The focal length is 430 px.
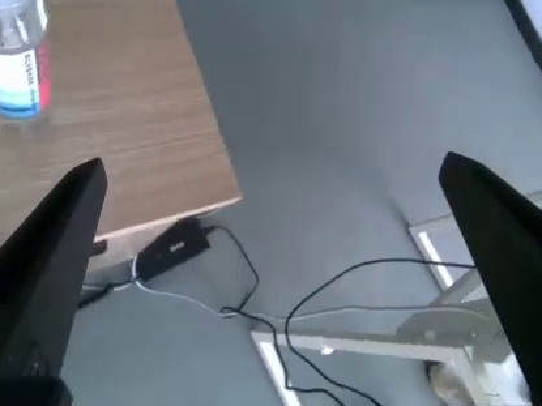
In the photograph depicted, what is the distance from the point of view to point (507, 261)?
0.097m

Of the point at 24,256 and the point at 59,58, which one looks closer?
the point at 24,256

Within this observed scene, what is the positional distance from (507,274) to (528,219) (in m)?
0.013

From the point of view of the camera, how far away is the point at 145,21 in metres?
0.483

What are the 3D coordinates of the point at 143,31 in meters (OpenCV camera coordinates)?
(-0.152, -0.202, 0.479)

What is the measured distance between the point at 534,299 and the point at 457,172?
0.125 feet

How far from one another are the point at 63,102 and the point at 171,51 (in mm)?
142

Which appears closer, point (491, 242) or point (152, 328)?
point (491, 242)

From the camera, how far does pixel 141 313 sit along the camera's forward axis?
107.0 centimetres

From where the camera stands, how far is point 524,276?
9.1cm

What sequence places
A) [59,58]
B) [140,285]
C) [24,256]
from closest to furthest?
1. [24,256]
2. [59,58]
3. [140,285]

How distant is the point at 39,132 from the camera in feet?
1.329

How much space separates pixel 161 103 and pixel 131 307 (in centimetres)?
74.1

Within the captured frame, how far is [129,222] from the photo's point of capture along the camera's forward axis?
0.423m

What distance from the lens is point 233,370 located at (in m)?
1.146

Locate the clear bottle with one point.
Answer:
(4, 38)

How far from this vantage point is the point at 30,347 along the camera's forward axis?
0.073 metres

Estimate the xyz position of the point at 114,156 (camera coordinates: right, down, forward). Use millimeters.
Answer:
(-167, -50, 432)
